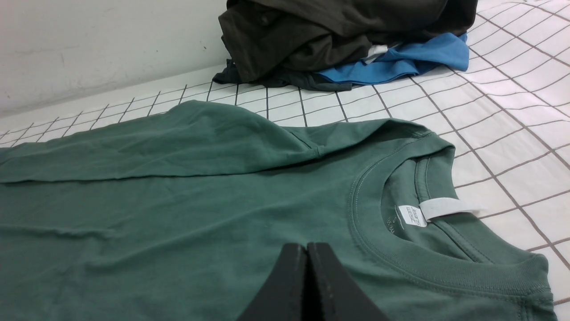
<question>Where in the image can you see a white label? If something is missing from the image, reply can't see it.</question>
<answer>412,215</answer>
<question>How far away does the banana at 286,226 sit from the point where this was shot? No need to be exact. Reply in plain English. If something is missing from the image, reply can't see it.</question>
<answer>can't see it</answer>
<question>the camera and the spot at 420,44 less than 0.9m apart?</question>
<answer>yes</answer>
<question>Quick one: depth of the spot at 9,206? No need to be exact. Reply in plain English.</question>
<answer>The distance between the lens and the spot at 9,206 is 0.52m.</answer>
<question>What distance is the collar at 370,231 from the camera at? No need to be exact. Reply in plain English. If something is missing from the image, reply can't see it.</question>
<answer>The collar at 370,231 lies at roughly 0.33m from the camera.</answer>
